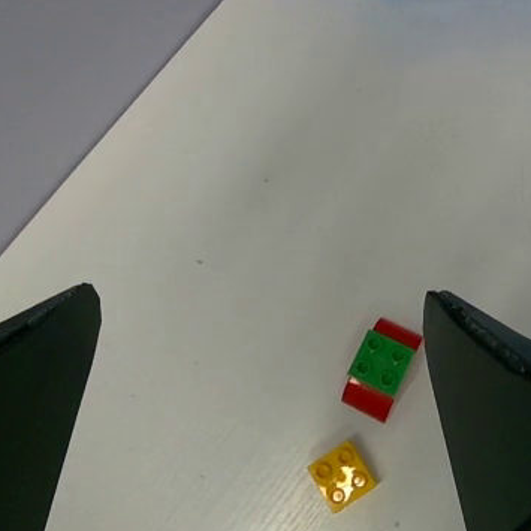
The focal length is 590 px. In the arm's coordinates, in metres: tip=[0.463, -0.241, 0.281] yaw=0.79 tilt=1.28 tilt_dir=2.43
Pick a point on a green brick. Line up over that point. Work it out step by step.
Green brick: pixel (382, 361)
Spot straight below the gripper: (355, 403)
Gap right in the picture ≈ 0.020 m
Gap up in the picture ≈ 0.021 m
Picture right, in the arm's axes = (cos(yaw), sin(yaw)) = (cos(0.79), sin(0.79)) = (0.704, 0.710)
Picture up, in the arm's axes = (-sin(yaw), cos(yaw)) = (-0.710, 0.704)
Move = gap right · picture right + gap up · picture up = 0.020 · (0.704, 0.710) + 0.021 · (-0.710, 0.704) = (-0.001, 0.029) m
Goal = tip + move = (0.463, -0.241) + (-0.001, 0.029) = (0.462, -0.212) m
Distance to move = √((-0.001)² + 0.029²) = 0.029 m
Lined up before moving (within 0.02 m)? 0.029 ≥ 0.02, so no
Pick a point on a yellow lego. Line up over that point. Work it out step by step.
Yellow lego: pixel (341, 476)
Spot straight below the gripper: (355, 403)
Gap right in the picture ≈ -0.009 m
Gap up in the picture ≈ -0.045 m
Picture right, in the arm's axes = (cos(yaw), sin(yaw)) = (cos(0.79), sin(0.79)) = (0.704, 0.710)
Picture up, in the arm's axes = (-sin(yaw), cos(yaw)) = (-0.710, 0.704)
Move = gap right · picture right + gap up · picture up = -0.009 · (0.704, 0.710) + (-0.045) · (-0.710, 0.704) = (0.026, -0.038) m
Goal = tip + move = (0.463, -0.241) + (0.026, -0.038) = (0.489, -0.279) m
Distance to move = √(0.026² + (-0.038)²) = 0.046 m
Lined up before moving (within 0.02 m)? 0.046 ≥ 0.02, so no
